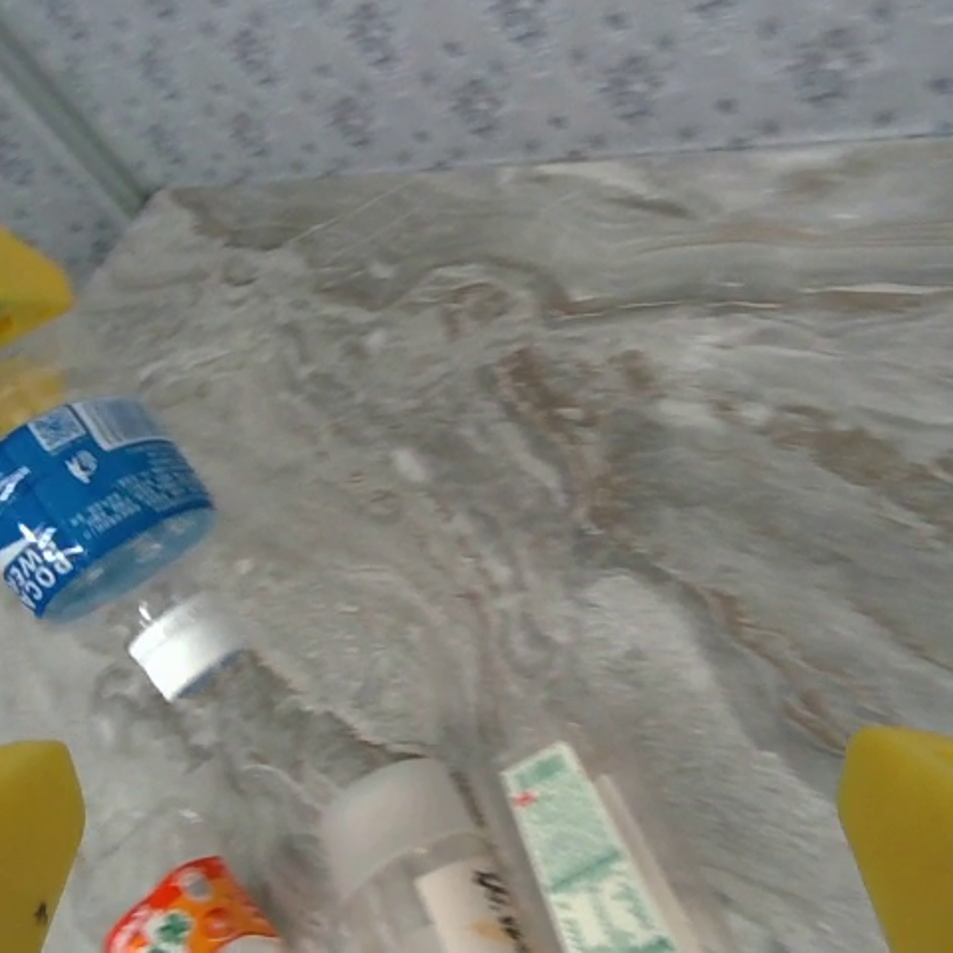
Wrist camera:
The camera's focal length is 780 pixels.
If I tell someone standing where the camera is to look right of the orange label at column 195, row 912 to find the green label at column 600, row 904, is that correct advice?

yes

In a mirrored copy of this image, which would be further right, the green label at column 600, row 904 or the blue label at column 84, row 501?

the blue label

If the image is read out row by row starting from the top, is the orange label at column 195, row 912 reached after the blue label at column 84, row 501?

yes

